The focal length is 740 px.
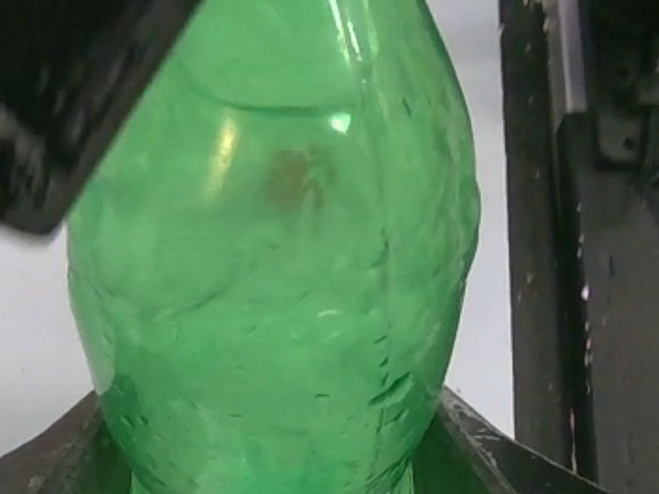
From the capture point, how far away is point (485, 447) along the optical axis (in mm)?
106

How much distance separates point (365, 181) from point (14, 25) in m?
0.041

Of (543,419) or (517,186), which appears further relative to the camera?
(517,186)

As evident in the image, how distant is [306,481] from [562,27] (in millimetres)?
366

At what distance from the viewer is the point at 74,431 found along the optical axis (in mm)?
109

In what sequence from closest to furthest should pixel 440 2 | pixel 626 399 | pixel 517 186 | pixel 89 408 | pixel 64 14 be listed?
1. pixel 64 14
2. pixel 89 408
3. pixel 626 399
4. pixel 517 186
5. pixel 440 2

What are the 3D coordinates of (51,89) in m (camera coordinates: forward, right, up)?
(0.066, -0.025, 0.014)

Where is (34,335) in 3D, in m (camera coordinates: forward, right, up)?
(0.340, -0.141, -0.042)

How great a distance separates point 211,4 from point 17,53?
0.022 meters

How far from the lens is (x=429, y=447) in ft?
0.412

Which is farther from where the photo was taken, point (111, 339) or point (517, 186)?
point (517, 186)

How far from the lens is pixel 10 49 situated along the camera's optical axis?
0.064 metres

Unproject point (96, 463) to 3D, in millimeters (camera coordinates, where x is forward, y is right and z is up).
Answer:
(107, -35, -33)

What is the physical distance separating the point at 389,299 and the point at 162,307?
2.9 cm

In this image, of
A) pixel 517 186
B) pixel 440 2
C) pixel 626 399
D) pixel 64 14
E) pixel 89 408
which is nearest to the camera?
pixel 64 14

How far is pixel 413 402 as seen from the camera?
11.2cm

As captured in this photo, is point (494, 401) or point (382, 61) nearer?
point (382, 61)

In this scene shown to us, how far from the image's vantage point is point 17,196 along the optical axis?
0.071 meters

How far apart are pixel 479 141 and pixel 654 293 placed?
0.365 feet

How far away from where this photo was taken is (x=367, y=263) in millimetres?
91

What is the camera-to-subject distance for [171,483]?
112 millimetres

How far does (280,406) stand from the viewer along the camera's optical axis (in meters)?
0.100
